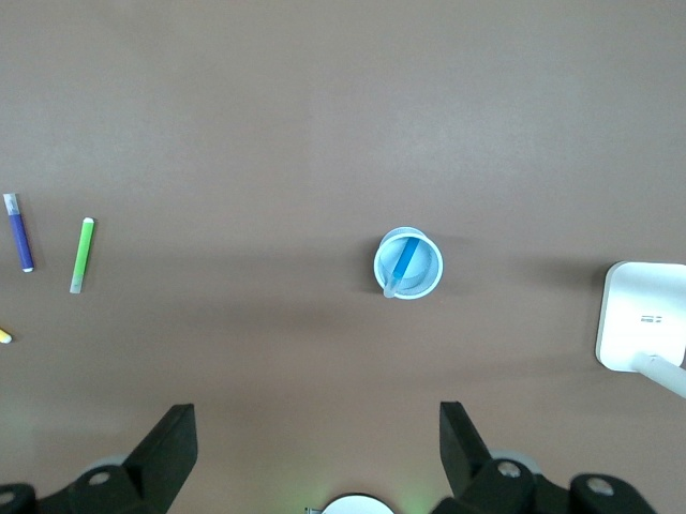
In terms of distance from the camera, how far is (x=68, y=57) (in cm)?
64.1

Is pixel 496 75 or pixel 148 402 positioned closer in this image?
pixel 496 75

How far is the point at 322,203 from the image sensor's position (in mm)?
643

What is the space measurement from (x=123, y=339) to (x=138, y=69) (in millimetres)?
446

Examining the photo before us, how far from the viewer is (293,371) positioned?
695 millimetres

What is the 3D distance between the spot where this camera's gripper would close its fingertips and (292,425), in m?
0.599

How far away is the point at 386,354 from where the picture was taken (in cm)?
67.5

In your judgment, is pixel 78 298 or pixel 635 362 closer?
pixel 635 362

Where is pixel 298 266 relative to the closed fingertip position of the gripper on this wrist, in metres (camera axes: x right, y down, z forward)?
(-0.064, -0.048, 0.499)

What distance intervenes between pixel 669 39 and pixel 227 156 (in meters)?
0.644

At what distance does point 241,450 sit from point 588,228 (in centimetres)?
67.7

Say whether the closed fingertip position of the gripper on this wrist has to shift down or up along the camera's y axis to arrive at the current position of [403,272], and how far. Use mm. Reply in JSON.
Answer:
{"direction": "up", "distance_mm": 40}

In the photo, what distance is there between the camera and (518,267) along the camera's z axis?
0.632m

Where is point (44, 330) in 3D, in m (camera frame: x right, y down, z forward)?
(-0.531, 0.126, 0.724)

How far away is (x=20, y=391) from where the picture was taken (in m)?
0.750

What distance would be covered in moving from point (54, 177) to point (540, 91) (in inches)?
30.28

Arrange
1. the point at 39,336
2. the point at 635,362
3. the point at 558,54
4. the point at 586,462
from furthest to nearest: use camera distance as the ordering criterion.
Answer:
1. the point at 39,336
2. the point at 586,462
3. the point at 635,362
4. the point at 558,54

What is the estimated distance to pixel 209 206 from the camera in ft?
2.163

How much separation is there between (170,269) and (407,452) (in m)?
0.503

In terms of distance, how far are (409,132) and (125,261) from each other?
19.92 inches

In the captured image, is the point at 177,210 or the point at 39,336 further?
the point at 39,336

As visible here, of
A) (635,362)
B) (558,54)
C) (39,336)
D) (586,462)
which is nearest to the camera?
(558,54)

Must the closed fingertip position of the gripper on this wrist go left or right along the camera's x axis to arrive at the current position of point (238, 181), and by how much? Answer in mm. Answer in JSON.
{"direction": "left", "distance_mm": 157}

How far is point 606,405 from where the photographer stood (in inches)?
25.80

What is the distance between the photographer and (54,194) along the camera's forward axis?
0.680 meters

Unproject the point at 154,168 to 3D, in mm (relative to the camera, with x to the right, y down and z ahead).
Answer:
(-304, -144, 657)

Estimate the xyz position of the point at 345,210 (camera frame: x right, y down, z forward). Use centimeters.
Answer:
(0.0, -7.5, 64.1)
